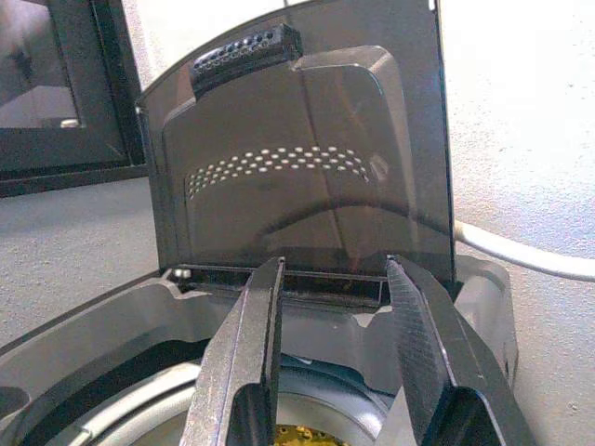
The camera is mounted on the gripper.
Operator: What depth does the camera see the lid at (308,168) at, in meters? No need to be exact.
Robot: 0.40 meters.
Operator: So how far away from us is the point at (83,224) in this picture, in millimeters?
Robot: 748 millimeters.
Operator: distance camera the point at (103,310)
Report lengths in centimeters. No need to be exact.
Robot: 47 centimeters.
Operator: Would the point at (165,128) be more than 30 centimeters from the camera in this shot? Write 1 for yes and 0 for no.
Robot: 1
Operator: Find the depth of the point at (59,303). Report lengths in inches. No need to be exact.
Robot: 27 inches.
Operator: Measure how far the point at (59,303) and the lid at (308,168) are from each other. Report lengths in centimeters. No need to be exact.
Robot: 58 centimeters.
